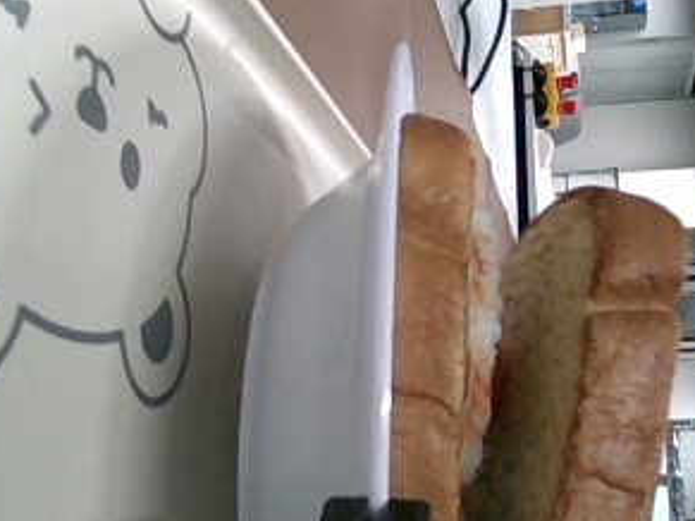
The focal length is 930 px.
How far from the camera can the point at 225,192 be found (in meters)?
0.264

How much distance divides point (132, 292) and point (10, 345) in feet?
0.147

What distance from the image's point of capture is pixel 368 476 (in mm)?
152

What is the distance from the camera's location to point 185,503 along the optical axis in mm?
230

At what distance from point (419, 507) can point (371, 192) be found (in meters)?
0.063

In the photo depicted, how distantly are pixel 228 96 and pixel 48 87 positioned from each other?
0.092 meters

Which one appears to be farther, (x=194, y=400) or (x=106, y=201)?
(x=194, y=400)

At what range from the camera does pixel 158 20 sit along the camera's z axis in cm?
22.8

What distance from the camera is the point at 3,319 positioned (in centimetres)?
16.4

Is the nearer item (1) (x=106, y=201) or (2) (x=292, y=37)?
(1) (x=106, y=201)

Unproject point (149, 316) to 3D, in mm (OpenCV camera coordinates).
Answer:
(-45, 13, 216)

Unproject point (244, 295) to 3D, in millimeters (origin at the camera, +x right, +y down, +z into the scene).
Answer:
(-29, 10, 275)

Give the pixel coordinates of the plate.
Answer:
(314, 371)

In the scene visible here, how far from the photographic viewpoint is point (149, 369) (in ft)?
0.705

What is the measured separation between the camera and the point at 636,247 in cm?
17.7

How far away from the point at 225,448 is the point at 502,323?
0.313ft

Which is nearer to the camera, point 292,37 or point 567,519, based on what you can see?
point 567,519

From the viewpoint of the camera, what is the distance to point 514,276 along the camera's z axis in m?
0.202
